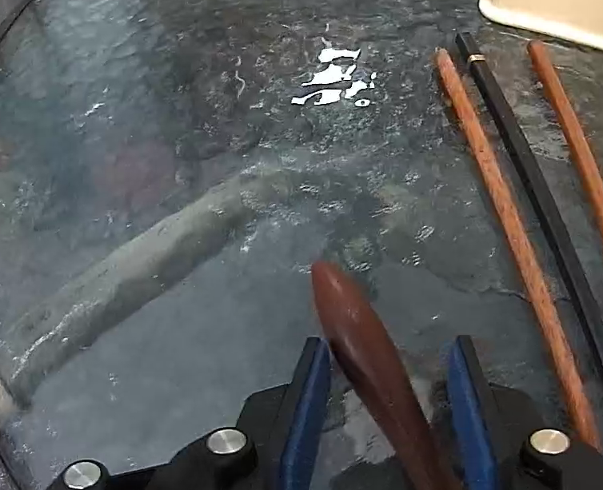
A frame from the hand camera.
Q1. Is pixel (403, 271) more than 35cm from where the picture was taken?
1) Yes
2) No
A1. 2) No

